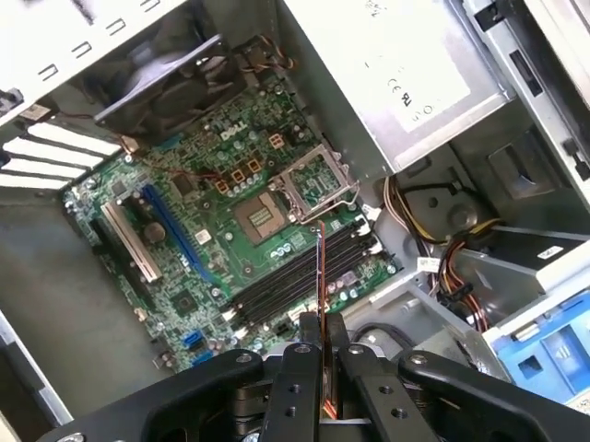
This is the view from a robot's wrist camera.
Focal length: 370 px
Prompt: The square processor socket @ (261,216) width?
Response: It measures about 4.1 centimeters.

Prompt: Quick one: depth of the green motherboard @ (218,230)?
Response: Roughly 35.4 centimeters.

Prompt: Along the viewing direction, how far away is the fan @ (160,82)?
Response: I'd say 21.2 centimeters.

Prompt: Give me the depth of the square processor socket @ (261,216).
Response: Roughly 35.1 centimeters.

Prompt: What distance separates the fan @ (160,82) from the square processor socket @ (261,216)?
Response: About 16.5 centimeters.

